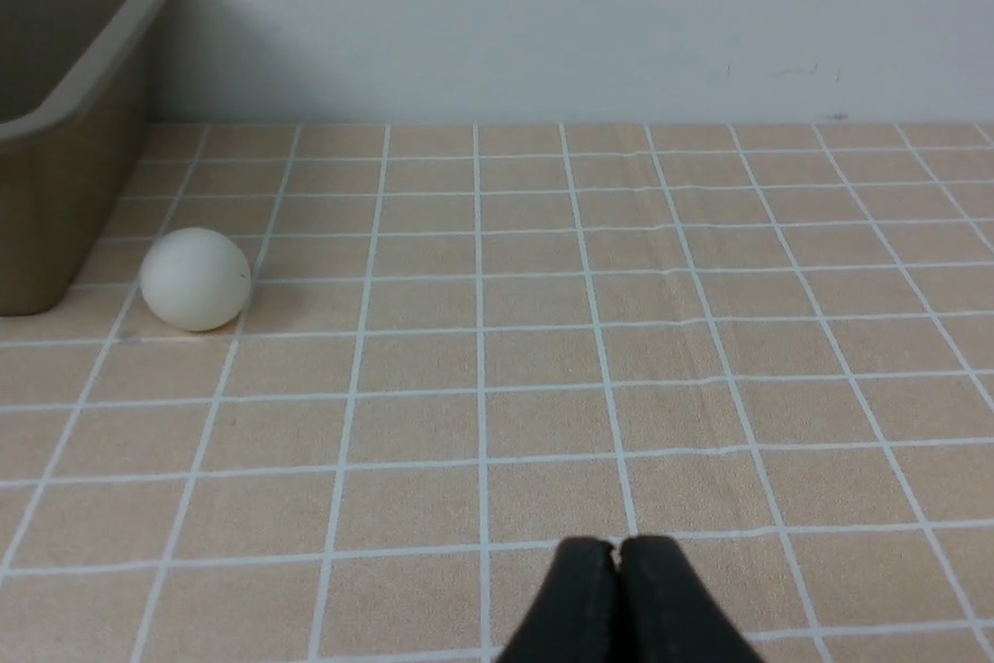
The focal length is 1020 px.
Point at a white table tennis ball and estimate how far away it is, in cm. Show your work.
Location: (194, 263)
Edge pixels: (157, 241), (233, 317)
Apparent size = √((233 - 157)² + (317 - 241)²) = 107 px
Real size ≈ 4.0 cm
Depth = focal length · real size / apparent size = 1020 · 4.0 / 107 = 38.1 cm
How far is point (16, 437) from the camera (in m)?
0.36
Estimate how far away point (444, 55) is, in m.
0.55
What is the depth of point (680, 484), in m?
0.34
